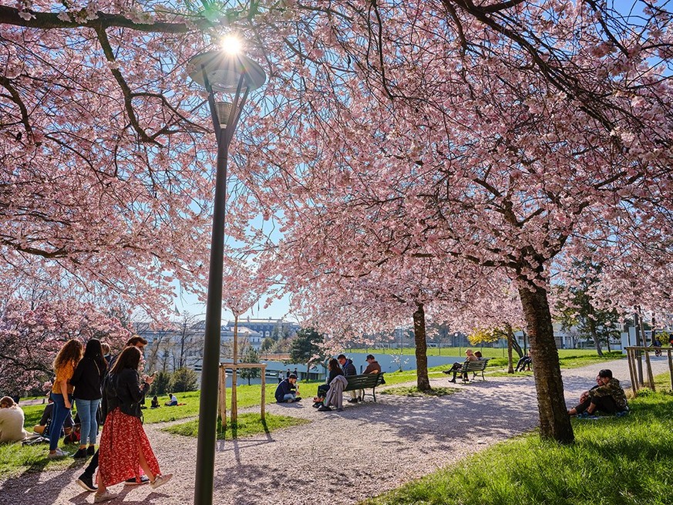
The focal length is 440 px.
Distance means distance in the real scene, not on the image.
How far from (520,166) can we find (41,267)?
10619 millimetres

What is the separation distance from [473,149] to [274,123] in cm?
274

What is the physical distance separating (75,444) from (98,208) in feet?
14.0

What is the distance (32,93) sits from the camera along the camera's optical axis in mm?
5375

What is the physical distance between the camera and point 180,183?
7406 mm

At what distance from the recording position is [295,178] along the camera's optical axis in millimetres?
6422

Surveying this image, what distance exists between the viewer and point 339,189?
676 cm

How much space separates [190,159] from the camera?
7.44m

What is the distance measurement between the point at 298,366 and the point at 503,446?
159ft

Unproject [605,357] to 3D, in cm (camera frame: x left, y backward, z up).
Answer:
(-2157, -3494, -841)

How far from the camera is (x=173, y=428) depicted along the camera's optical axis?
31.0ft

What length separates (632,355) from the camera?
1215 centimetres

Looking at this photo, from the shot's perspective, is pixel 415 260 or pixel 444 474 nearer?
pixel 444 474

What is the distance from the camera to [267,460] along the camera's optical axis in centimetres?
673

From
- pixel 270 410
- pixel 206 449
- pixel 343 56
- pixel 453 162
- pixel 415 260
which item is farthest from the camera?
pixel 270 410

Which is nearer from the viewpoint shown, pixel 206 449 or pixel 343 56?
pixel 206 449

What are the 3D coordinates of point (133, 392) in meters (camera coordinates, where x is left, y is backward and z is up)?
(2.38, -5.12, -1.65)

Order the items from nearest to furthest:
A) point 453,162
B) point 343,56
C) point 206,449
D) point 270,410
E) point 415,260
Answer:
point 206,449 → point 343,56 → point 453,162 → point 415,260 → point 270,410

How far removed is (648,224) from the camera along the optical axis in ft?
24.1

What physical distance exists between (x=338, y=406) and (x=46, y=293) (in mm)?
11752

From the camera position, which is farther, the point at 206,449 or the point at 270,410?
the point at 270,410

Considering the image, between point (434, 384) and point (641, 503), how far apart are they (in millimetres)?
14572

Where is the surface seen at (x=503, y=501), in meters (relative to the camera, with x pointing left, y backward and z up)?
(-1.61, -4.20, -2.40)
